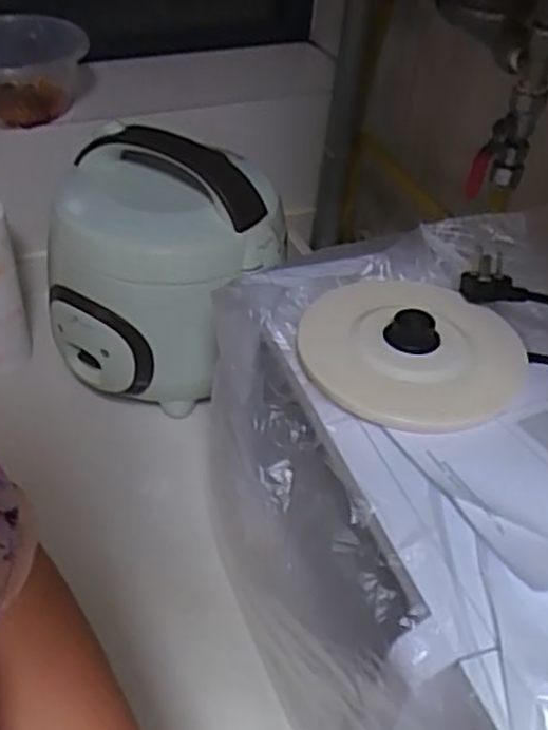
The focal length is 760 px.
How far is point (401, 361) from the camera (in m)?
0.51
